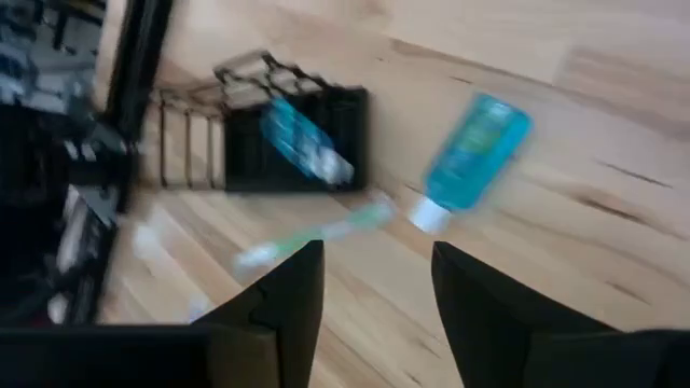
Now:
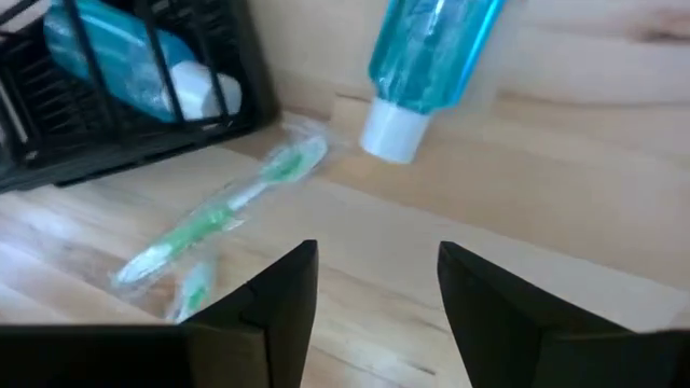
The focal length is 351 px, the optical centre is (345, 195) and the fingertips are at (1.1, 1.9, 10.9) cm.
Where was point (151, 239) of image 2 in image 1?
[265, 241]
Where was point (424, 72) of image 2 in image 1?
[454, 189]
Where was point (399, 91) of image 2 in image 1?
[438, 194]
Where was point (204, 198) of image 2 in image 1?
[309, 225]
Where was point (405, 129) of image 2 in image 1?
[437, 216]
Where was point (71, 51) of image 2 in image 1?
[271, 128]
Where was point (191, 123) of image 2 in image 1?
[320, 180]
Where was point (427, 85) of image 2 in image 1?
[455, 196]
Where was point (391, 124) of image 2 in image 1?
[429, 211]
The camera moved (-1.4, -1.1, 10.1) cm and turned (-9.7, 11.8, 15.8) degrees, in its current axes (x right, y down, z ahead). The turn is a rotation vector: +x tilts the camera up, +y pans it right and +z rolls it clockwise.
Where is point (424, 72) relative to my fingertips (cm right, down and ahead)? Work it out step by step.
Same point in image 1: (454, 189)
Lens distortion: small
Without the rotation = (454, 189) rotated by (9.7, -11.8, -15.8) degrees = (367, 111)
Disparity in x = 367 - 424 = -57 px
Pixels from centre = 367 - 345 = 22 px
Depth = (focal length × move right - pixels from centre × move ahead) / disparity = (351 × (-1.4) - 22 × 10.1) / (-57) = (-491.4 - 222.2) / (-57) = -713.6 / (-57) = 12.5 cm
Right of the camera = (x - centre x) × depth / focal length = (424 - 345) × 12.5 / 351 = 2.8 cm
Down from the camera = (y - centre y) × depth / focal length = (72 - 195) × 12.5 / 351 = -4.4 cm
From the fingertips = (right, down, depth) - fingertips = (2.8, -4.4, 12.5) - (1.1, 1.9, 10.9) = (1.7, -6.3, 1.6) cm
Would the fingertips close on that exact spot? no
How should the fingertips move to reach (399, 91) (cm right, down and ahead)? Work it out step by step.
Same point in image 1: (438, 194)
Lens distortion: small
Without the rotation = (438, 194) rotated by (9.7, -11.8, -15.8) degrees = (354, 120)
Disparity in x = 354 - 399 = -45 px
Pixels from centre = 354 - 345 = 9 px
Depth = (focal length × move right - pixels from centre × move ahead) / disparity = (351 × (-1.4) - 9 × 10.1) / (-45) = (-491.4 - 90.9) / (-45) = -582.3 / (-45) = 12.9 cm
Right of the camera = (x - centre x) × depth / focal length = (399 - 345) × 12.9 / 351 = 2.0 cm
Down from the camera = (y - centre y) × depth / focal length = (91 - 195) × 12.9 / 351 = -3.8 cm
From the fingertips = (right, down, depth) - fingertips = (2.0, -3.8, 12.9) - (1.1, 1.9, 10.9) = (0.9, -5.7, 2.0) cm
Would the fingertips close on that exact spot? no
